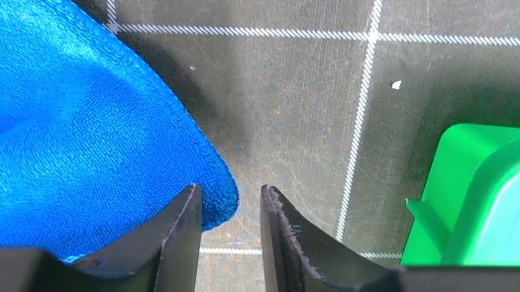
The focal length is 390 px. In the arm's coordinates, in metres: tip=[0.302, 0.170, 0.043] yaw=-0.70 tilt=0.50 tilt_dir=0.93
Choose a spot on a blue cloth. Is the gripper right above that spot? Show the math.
Blue cloth: pixel (55, 142)
Where the gripper would land: (229, 192)
Offset right in the image: about -0.068 m
Offset up in the image: about 0.017 m
Image right, in the arm's axes = (cos(yaw), sin(yaw)) = (cos(-0.70), sin(-0.70)) = (0.765, -0.644)
Image up, in the arm's axes = (-sin(yaw), cos(yaw)) = (0.644, 0.765)
Move = offset right * image right + offset up * image up = -0.068 * (0.765, -0.644) + 0.017 * (0.644, 0.765) = (-0.041, 0.057) m
Target = tip + move = (0.302, 0.170) + (-0.041, 0.057) = (0.261, 0.227) m
Length of the move = sqrt((-0.041)^2 + 0.057^2) = 0.070 m
Lined up (within 0.02 m)? 0.070 >= 0.02, so no
